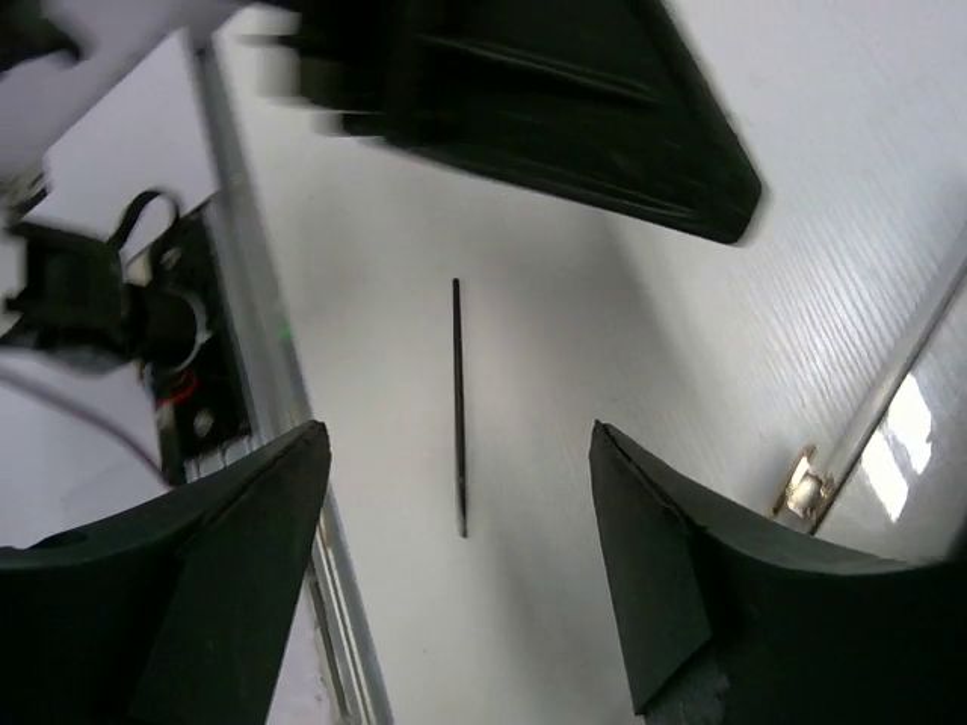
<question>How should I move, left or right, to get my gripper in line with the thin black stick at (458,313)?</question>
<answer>Looks like left.</answer>
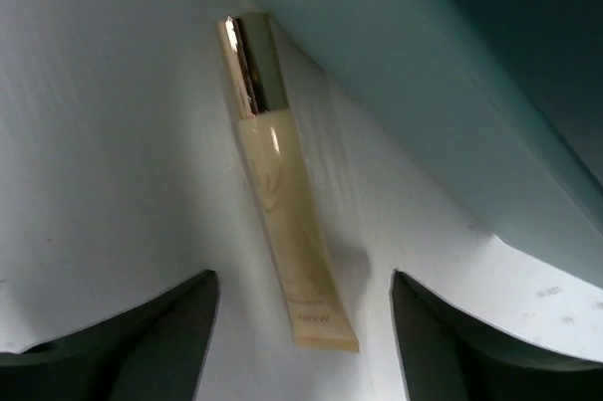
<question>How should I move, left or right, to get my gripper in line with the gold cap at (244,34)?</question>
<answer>Looks like left.</answer>
